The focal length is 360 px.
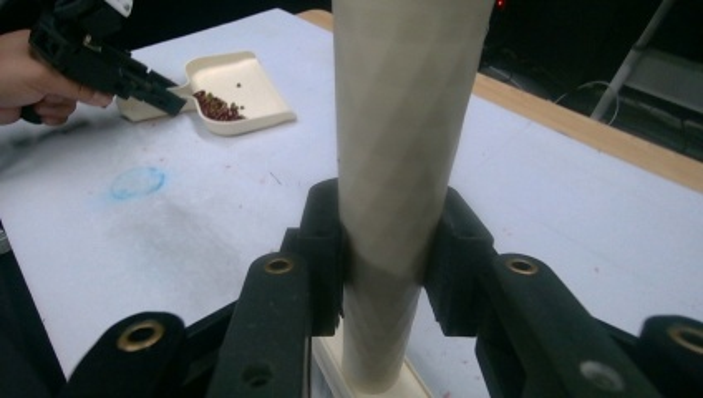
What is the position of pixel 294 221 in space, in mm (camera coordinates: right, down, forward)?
(-50, 20, 319)

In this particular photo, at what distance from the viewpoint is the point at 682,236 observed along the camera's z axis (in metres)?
0.316

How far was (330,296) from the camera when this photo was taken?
80mm

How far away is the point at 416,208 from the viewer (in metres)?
0.075

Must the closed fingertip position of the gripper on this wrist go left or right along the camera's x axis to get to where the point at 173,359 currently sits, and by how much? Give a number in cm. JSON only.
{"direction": "left", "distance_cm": 3.5}

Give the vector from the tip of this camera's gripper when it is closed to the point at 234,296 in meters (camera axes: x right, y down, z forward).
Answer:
(-0.095, 0.066, 0.156)

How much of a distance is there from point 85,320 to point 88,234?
84 millimetres

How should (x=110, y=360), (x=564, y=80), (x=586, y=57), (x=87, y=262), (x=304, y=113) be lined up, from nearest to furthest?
(x=110, y=360) → (x=87, y=262) → (x=304, y=113) → (x=586, y=57) → (x=564, y=80)

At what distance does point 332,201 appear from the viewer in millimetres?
93

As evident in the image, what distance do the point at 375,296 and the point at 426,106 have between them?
0.170 ft

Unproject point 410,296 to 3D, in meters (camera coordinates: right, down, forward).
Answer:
(0.016, 0.026, 0.096)

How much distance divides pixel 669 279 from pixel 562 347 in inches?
12.89

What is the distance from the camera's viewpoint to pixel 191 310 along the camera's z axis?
0.259m

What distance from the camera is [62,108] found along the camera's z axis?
1.207 ft

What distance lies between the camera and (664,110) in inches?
62.69

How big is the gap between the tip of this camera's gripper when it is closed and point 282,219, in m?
0.220

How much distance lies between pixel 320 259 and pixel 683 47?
1.726 meters

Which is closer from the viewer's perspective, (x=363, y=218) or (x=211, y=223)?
(x=363, y=218)

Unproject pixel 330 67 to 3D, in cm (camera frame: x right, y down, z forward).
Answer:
(-2.9, -19.2, 52.5)

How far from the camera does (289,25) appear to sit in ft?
2.053

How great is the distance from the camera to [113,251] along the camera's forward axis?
0.292 m

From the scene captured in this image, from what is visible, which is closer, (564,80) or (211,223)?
(211,223)

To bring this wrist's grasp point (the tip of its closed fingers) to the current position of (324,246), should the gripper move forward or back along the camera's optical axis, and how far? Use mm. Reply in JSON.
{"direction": "back", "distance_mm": 36}

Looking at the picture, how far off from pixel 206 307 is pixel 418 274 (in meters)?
0.218

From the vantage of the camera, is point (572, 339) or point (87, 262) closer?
point (572, 339)

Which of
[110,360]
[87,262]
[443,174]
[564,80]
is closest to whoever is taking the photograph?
[110,360]

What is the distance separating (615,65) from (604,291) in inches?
60.46
